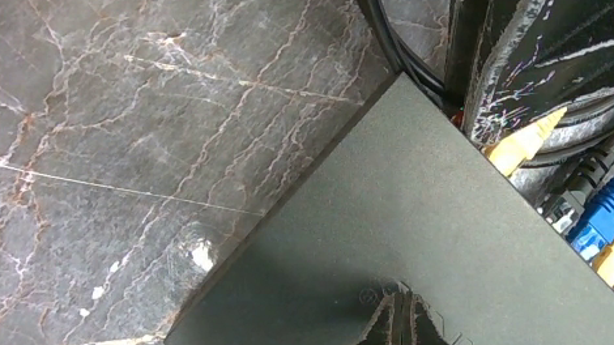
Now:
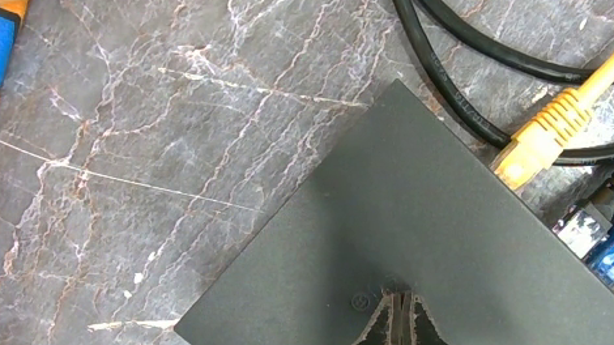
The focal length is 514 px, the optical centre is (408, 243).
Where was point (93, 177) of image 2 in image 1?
[40, 178]
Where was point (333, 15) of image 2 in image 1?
[319, 8]
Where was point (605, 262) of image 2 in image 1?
[579, 243]
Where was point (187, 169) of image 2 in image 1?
[158, 167]
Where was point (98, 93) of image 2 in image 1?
[48, 82]
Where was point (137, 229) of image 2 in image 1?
[97, 237]
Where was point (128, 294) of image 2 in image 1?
[85, 312]
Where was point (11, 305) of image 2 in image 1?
out of view
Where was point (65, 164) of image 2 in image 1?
[3, 164]
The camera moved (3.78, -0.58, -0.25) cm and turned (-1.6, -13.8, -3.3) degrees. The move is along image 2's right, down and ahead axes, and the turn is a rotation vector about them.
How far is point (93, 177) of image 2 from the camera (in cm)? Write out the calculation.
Same point in image 1: (40, 178)
Lens distortion: small
With the camera's turn undone = (40, 178) rotated by (1.6, 13.8, 3.3) degrees = (205, 157)
Parallax in x = 205 - 93 = 112 px
Pixels from centre = 205 - 408 = -203 px
Depth = (focal length × move right - pixels from centre × move ahead) / parallax = (514 × 3.78 - (-203) × (-0.25)) / 112 = (1942.92 - 50.75) / 112 = 1892.17 / 112 = 16.9 cm
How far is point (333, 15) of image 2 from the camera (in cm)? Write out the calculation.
Same point in image 1: (319, 8)
Lens distortion: small
With the camera's turn undone = (319, 8) rotated by (1.6, 13.8, 3.3) degrees = (457, -9)
Parallax in x = 457 - 333 = 124 px
Pixels from centre = 457 - 408 = 49 px
Depth = (focal length × move right - pixels from centre × move ahead) / parallax = (514 × 3.78 - 49 × (-0.25)) / 124 = (1942.92 - (-12.25)) / 124 = 1955.17 / 124 = 15.8 cm
